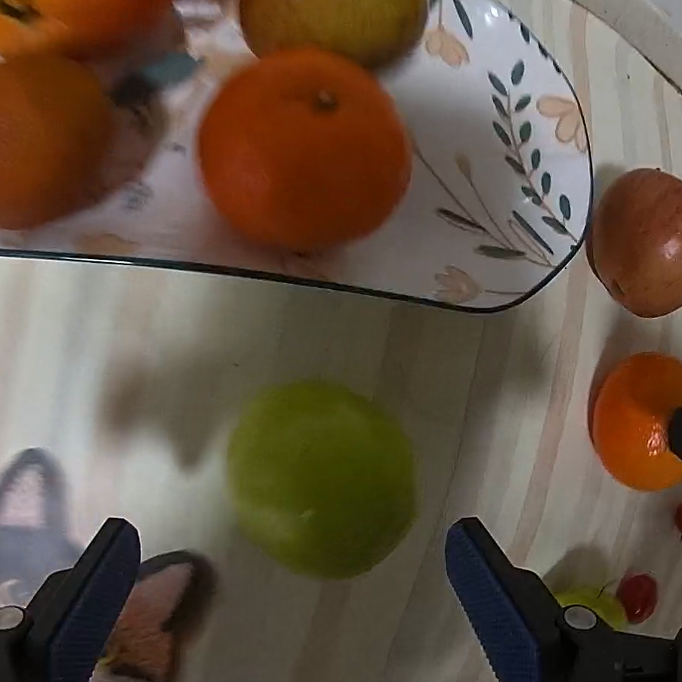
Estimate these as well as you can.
To get to the patterned oval dish at 490,216, does the green fruit at 318,461 need to travel up or down in the frame?
up
In the picture, is the green fruit at 318,461 further left or further right than the patterned oval dish at 490,216?
left
The gripper's maximum opening is 12 cm. Is the green fruit at 318,461 too wide to go between the fingers? Write 1 for yes and 0 for no.
0
